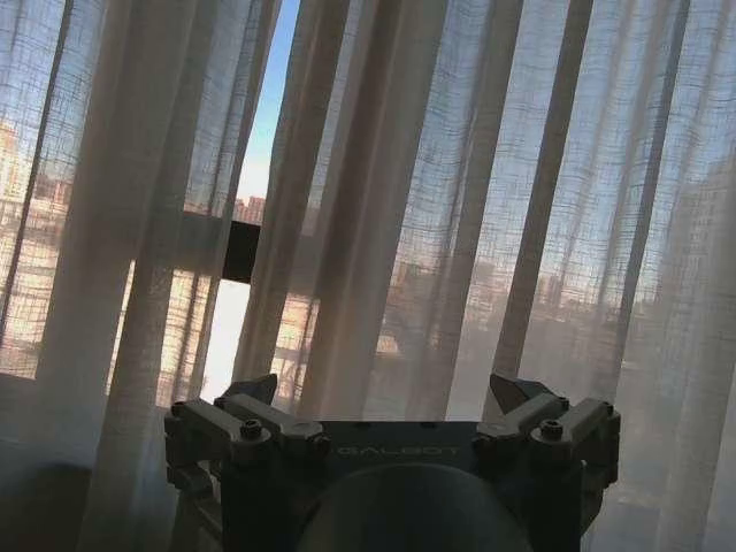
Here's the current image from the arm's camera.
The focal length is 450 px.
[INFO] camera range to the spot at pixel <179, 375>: 5.3 m
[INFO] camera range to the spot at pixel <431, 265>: 5.3 m
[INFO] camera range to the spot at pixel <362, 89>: 5.4 m
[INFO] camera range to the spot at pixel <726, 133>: 4.8 m
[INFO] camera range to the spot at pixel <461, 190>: 5.4 m
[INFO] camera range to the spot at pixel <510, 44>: 5.3 m
